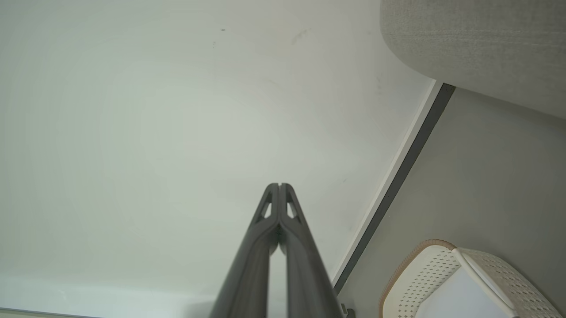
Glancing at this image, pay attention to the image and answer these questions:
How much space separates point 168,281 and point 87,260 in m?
0.31

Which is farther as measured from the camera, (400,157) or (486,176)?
(400,157)

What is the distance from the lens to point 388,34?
33.7cm

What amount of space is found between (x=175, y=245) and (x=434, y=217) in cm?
85.7

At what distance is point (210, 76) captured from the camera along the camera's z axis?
507mm

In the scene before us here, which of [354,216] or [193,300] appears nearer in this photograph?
[354,216]

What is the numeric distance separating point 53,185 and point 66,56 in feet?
1.30

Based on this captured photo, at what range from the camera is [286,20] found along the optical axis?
45.7 centimetres

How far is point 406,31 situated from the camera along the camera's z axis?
0.28 m

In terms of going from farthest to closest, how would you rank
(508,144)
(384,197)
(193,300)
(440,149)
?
1. (193,300)
2. (384,197)
3. (440,149)
4. (508,144)

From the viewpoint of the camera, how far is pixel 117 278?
881 mm

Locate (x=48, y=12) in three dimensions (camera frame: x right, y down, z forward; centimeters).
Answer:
(-48.4, -33.8, 41.0)

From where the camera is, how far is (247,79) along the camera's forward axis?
51.5 centimetres

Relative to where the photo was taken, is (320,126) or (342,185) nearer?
(320,126)

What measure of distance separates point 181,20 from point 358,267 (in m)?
1.00

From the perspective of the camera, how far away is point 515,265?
1.242 ft

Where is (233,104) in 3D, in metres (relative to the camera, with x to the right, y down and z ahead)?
(-0.123, -0.178, 0.544)

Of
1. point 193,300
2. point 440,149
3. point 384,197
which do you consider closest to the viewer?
point 440,149

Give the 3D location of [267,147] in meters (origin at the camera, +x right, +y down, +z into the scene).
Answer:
(-0.042, -0.077, 0.613)

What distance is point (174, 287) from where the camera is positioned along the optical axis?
943mm

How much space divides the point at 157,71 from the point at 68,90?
226 mm

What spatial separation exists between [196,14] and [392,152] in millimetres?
612

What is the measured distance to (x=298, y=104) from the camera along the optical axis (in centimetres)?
55.4
